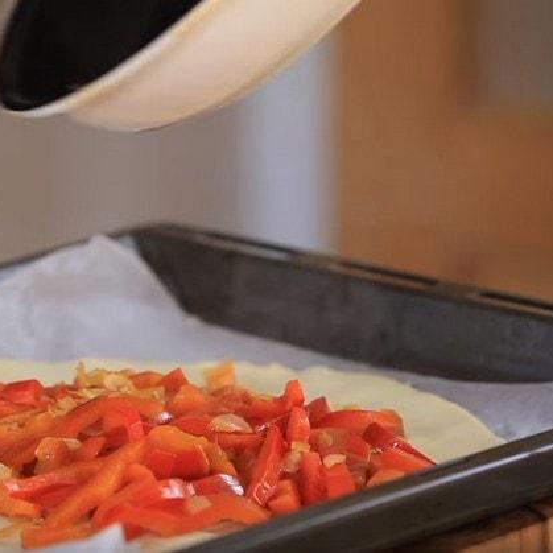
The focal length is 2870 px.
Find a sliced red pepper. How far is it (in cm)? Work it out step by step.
Pixel: (194, 520)
Endpoints: (116, 519), (264, 511)
Size in pixels = √((264 − 116)² + (519 − 511)²) = 148 px
Real size ≈ 5.2 cm
Distance from the camera = focal length × real size ÷ size in pixels = 2870 × 5.2 ÷ 148 = 100.8 cm
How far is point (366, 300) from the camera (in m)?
1.292
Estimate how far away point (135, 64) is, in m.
0.974
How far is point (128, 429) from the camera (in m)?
1.064
